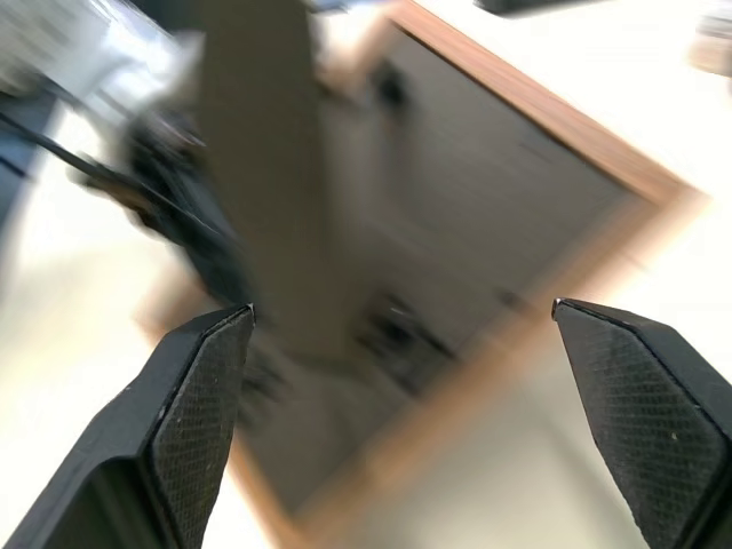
- real distance the spot at <181, 396> to the spot at <453, 355>: 0.114m
- real distance the spot at <655, 380> to the spot at <622, 426>: 0.013m
- real distance the spot at <661, 415> to the spot at <690, 482>: 0.009m
- camera depth of the spot at <690, 482>: 0.061m
- camera distance the spot at <554, 150> minus the spot at <181, 396>: 0.102m
- more distant: the spot at <453, 355> or the spot at <661, 415>: The spot at <453, 355>
- the spot at <622, 426> camera depth: 0.077m
- the spot at <655, 380> depth: 0.068m
